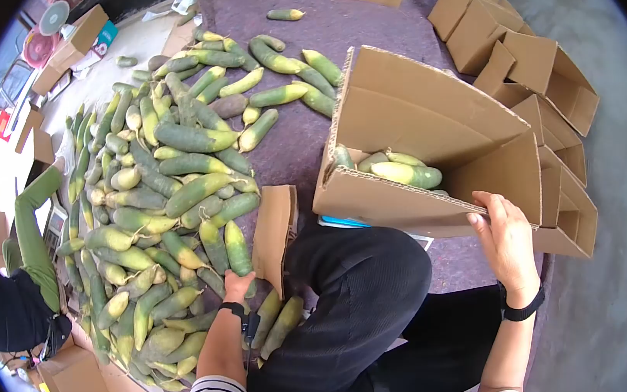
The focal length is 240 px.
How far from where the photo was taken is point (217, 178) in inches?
22.50

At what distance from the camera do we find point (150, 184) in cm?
53.6

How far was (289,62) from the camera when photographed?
2.243ft

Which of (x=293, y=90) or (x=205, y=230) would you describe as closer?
(x=205, y=230)

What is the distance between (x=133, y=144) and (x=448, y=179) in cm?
88.4

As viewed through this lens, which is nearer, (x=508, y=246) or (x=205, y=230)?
(x=508, y=246)

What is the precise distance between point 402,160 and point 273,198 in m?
0.328

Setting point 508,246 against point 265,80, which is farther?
point 265,80

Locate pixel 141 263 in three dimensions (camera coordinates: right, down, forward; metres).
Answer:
(-0.467, 0.173, 0.498)

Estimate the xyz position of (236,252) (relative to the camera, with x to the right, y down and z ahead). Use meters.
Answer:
(-0.211, 0.153, 0.613)

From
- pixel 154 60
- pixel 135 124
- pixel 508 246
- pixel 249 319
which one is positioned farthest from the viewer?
pixel 154 60

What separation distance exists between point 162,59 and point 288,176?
792 millimetres

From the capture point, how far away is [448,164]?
0.500 metres

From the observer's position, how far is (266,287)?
2.113 feet

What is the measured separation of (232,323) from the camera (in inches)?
15.37

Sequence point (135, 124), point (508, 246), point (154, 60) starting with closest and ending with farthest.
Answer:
point (508, 246), point (135, 124), point (154, 60)

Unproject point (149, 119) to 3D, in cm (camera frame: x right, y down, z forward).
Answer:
(-49.0, -23.5, 55.9)

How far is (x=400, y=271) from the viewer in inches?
9.28

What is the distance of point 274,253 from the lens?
21.96 inches

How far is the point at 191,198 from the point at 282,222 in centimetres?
24.8

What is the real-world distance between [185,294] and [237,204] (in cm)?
29.9

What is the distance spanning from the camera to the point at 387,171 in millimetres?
445

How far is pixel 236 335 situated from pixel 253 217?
36.2 centimetres
